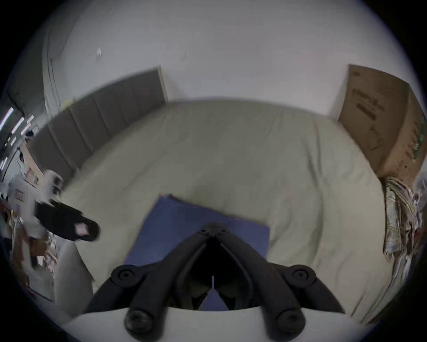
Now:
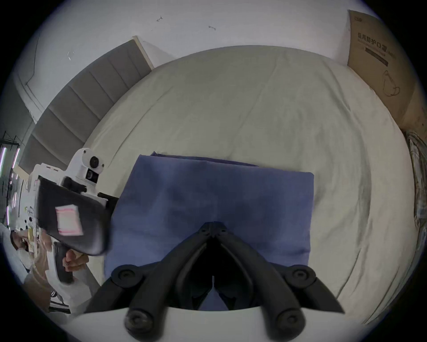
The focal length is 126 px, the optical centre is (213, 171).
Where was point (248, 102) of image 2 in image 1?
[242, 170]
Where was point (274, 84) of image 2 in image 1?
[264, 154]
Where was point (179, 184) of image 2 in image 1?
[191, 223]
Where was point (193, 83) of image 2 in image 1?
[203, 138]
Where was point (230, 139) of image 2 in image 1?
[225, 198]
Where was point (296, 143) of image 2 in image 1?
[267, 206]
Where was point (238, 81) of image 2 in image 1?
[238, 146]
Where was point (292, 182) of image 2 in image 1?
[258, 231]
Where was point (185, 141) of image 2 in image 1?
[194, 193]
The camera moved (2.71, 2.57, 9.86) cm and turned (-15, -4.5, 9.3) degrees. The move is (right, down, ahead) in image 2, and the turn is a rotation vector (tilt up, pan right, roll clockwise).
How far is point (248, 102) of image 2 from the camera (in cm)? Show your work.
In image 1: (242, 170)
Lens distortion: too large to triangulate
Depth ≈ 20.2 cm
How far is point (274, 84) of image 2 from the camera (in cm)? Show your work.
In image 1: (264, 154)
Lens distortion: too large to triangulate
Depth ≈ 21.7 cm
